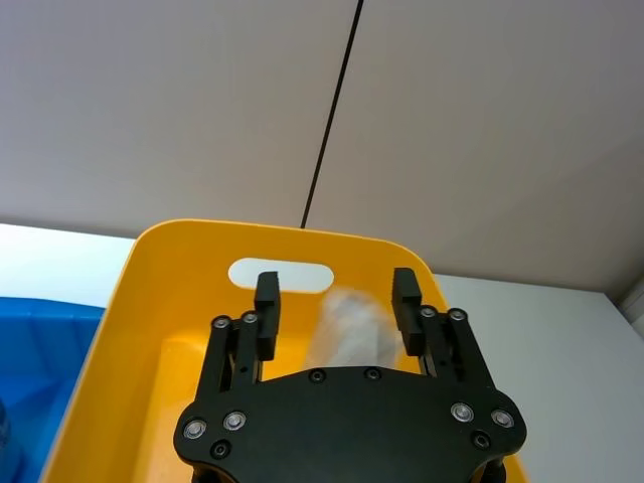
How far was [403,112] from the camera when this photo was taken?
1.174 feet

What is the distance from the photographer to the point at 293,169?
1.264 feet

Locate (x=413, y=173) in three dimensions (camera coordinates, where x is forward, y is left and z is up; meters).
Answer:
(0.402, -0.091, 0.067)

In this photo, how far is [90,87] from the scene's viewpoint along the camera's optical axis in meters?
0.32

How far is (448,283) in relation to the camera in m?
0.46

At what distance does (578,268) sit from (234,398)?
0.54m

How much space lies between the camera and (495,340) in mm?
411

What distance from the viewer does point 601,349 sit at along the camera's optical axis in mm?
438

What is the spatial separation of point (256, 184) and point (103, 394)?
0.795 ft

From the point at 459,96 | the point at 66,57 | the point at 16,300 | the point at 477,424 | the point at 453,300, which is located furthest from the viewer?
the point at 453,300

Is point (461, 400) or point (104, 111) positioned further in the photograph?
point (104, 111)

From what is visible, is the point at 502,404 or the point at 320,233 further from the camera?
the point at 320,233

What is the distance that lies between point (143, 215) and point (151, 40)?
172mm

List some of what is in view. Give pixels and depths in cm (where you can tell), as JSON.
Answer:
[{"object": "blurred pale product", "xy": [347, 327]}, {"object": "large yellow basket", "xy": [151, 302], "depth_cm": 25.9}]

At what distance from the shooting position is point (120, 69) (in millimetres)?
311

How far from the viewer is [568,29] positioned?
1.060ft

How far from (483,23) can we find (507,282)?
1.084 feet

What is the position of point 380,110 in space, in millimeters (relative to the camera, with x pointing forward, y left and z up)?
(355, -51, 117)
